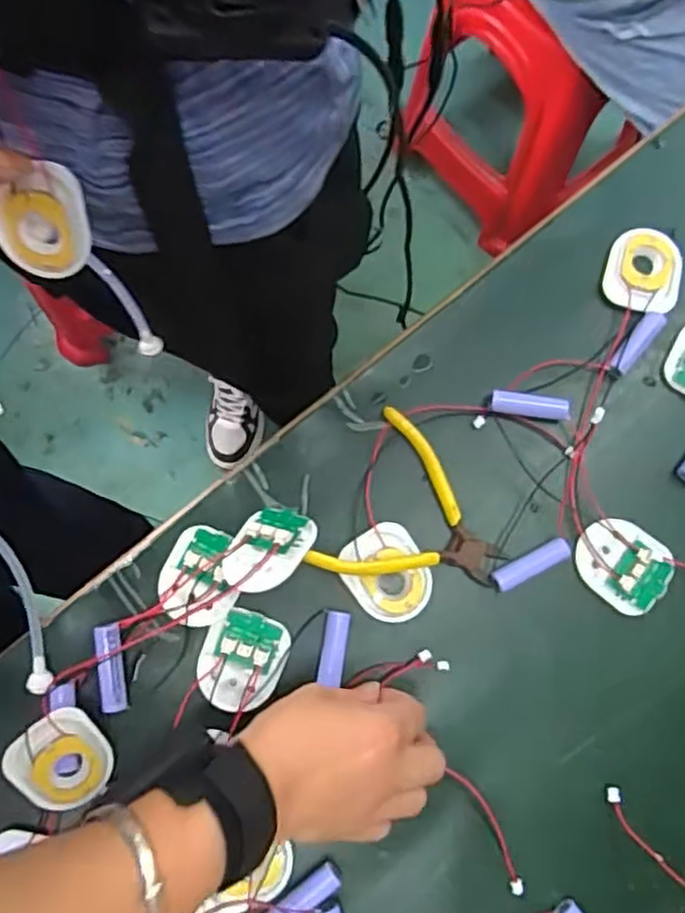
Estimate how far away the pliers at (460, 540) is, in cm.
43.2
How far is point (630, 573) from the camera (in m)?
0.43
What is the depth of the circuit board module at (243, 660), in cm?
42.0
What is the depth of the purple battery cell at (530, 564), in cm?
43.6
